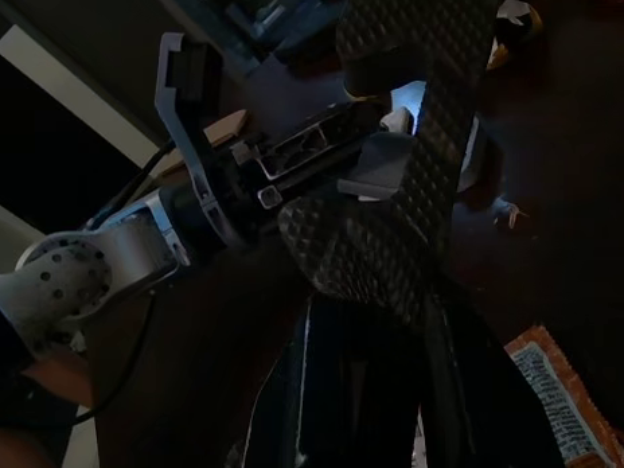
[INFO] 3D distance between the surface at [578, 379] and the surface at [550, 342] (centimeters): 2
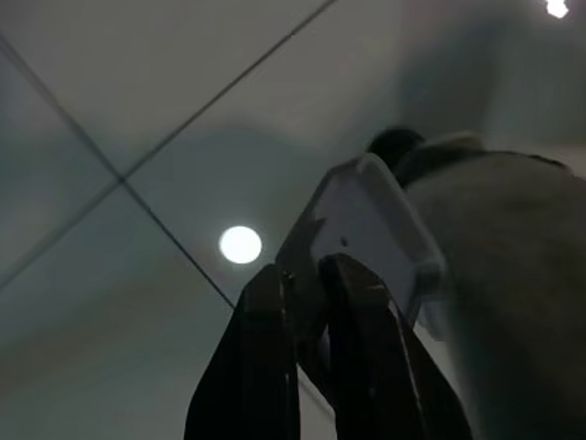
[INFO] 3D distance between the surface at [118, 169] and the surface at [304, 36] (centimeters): 26
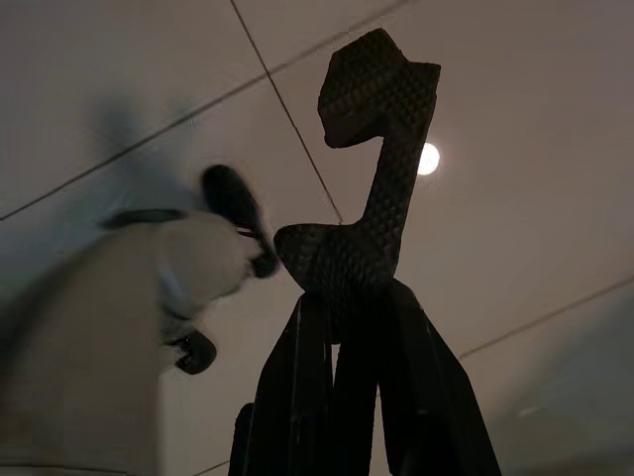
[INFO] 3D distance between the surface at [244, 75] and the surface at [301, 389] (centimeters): 60
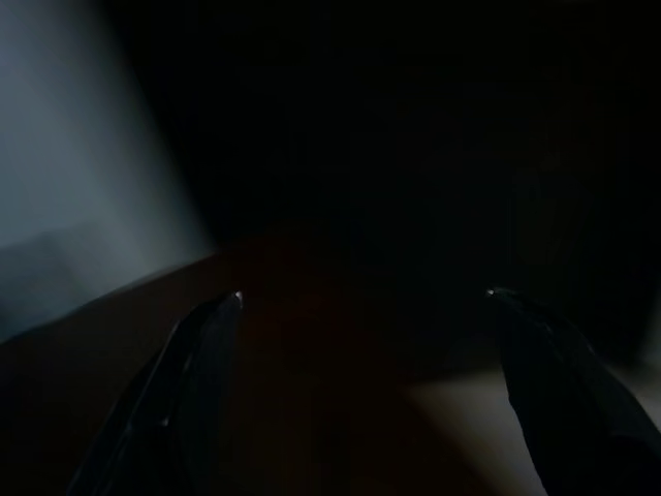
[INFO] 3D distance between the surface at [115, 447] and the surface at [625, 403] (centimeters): 8
